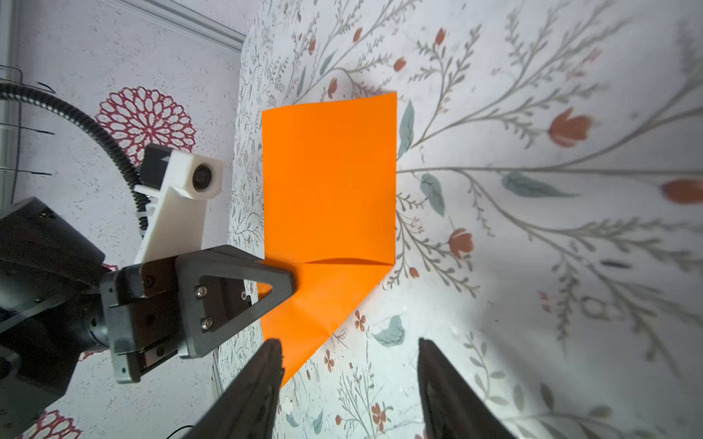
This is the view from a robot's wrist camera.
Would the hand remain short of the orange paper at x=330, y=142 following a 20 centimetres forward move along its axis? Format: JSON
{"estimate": false}
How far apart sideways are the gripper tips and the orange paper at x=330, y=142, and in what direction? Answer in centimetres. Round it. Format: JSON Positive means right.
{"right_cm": -1}
